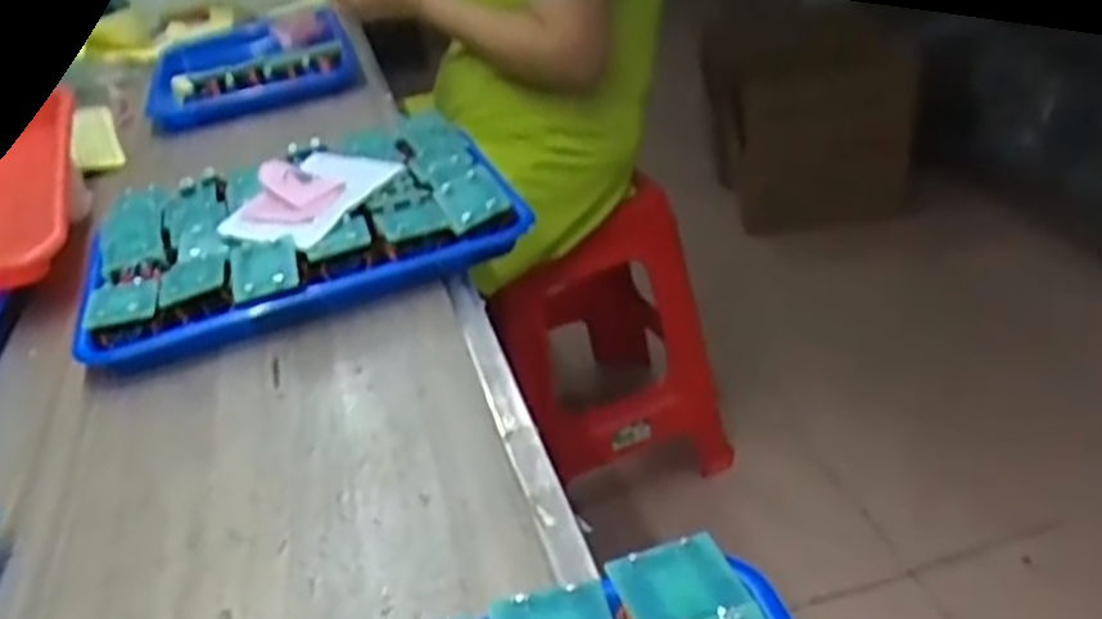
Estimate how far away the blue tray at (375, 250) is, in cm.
75.9
